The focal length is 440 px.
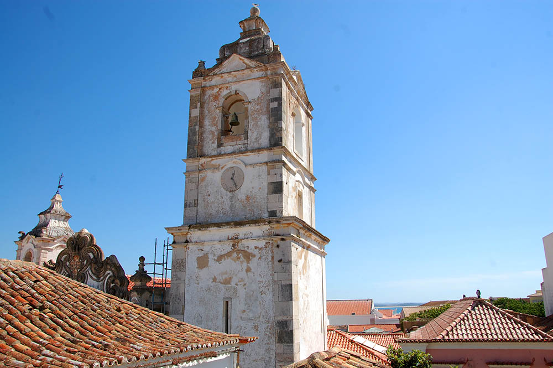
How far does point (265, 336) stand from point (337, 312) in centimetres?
4653

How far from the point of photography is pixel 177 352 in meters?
7.01

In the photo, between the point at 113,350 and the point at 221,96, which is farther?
the point at 221,96

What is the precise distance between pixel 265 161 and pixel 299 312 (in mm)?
4287

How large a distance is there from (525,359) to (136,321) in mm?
10091

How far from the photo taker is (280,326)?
36.0ft

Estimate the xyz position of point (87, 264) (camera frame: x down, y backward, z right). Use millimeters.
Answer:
(2427, -13172, -5732)

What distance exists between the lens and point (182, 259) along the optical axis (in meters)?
12.5

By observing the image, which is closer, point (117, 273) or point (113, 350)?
point (113, 350)

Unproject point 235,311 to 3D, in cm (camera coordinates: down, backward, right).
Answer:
(337, -1154, -108)

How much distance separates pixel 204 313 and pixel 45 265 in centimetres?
610

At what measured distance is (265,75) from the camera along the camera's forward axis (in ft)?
43.8

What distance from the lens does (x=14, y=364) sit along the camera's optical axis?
511cm

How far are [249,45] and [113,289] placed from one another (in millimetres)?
8797

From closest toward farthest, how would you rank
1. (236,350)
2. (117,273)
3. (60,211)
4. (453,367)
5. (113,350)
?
(113,350)
(236,350)
(453,367)
(117,273)
(60,211)

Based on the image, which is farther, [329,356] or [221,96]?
[221,96]

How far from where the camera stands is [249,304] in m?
11.5

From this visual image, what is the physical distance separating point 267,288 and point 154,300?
370 cm

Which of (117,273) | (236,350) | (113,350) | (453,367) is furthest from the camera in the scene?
(117,273)

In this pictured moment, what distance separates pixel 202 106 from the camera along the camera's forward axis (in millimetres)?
14008

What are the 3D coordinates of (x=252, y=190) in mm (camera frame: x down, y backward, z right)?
(174, -12477, -690)

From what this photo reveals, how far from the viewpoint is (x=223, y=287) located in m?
11.8

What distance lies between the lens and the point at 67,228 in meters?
18.3
